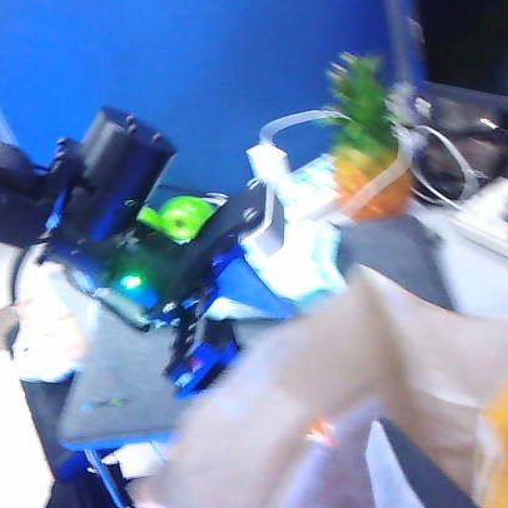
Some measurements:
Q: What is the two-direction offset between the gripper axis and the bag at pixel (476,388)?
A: 5.0 in to the right, then 4.7 in down
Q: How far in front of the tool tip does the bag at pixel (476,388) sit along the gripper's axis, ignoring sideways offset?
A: 4.5 in
